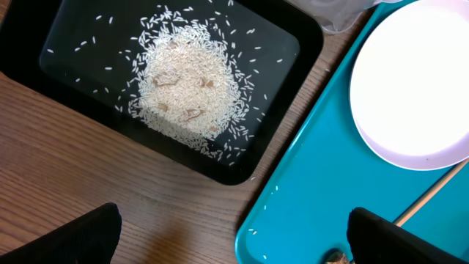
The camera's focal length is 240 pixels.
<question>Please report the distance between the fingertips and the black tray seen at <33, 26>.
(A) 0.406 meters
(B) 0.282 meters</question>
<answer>(B) 0.282 meters</answer>
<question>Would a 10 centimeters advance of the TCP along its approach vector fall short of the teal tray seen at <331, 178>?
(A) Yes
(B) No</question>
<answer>(A) Yes</answer>
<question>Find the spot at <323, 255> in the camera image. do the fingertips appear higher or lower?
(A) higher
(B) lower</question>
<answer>(A) higher</answer>
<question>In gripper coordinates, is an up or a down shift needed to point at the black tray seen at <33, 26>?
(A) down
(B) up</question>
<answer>(B) up</answer>
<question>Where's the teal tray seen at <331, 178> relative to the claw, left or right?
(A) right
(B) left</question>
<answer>(A) right</answer>
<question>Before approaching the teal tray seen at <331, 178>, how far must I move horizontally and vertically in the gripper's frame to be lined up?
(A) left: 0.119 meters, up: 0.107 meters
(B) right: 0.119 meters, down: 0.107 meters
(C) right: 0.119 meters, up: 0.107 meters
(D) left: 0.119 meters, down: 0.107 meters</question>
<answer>(B) right: 0.119 meters, down: 0.107 meters</answer>
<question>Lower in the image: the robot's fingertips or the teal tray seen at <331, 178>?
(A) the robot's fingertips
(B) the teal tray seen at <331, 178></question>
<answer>(A) the robot's fingertips</answer>
